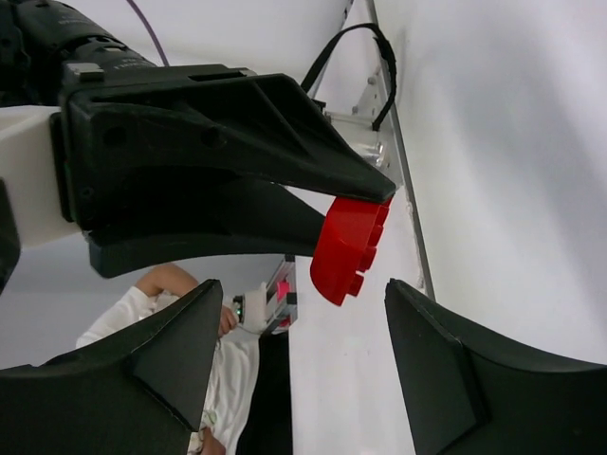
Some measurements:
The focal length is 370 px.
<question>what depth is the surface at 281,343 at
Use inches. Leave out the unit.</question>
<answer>43.2</answer>
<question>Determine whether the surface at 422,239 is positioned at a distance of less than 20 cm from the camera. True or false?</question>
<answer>False</answer>
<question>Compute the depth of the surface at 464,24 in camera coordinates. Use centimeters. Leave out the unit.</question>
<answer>36.0</answer>
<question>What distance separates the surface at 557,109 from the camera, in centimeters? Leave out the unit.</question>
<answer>25.6</answer>
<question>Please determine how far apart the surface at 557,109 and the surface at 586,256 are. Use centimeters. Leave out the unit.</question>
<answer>10.4</answer>
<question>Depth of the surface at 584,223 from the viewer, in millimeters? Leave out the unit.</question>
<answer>232</answer>
